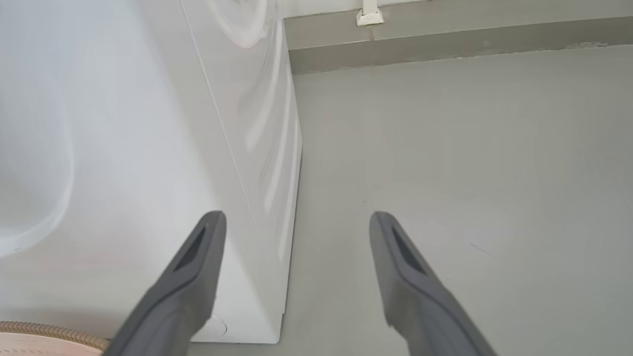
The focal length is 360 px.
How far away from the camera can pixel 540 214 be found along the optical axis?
60.3 centimetres

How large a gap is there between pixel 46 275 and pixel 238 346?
0.255m

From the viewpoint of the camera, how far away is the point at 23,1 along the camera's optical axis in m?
0.174

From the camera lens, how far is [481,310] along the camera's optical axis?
0.492 metres

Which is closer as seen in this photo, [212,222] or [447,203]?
[212,222]

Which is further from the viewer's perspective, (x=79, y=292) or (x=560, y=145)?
(x=560, y=145)

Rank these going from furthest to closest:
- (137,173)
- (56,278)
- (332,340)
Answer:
(332,340), (56,278), (137,173)

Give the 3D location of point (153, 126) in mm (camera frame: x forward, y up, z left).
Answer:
(225, 33, 105)

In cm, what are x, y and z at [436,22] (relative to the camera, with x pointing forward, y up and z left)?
(104.5, 42.9, -32.8)

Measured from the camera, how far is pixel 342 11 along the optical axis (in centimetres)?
117.8

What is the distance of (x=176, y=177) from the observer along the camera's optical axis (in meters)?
0.255

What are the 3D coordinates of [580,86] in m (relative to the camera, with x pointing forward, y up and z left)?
(0.864, 0.206, -0.596)

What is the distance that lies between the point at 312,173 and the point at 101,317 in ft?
1.463

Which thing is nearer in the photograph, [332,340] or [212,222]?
[212,222]

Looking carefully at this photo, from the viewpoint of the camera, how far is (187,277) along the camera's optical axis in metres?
0.078

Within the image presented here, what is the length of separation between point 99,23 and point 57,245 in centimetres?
23.6

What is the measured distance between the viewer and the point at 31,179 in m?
0.286

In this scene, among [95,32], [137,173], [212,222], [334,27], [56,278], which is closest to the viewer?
[212,222]

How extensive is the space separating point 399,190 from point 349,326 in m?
0.277

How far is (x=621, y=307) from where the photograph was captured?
1.567ft

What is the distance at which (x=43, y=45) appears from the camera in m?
0.190

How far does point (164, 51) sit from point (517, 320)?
1.686 feet
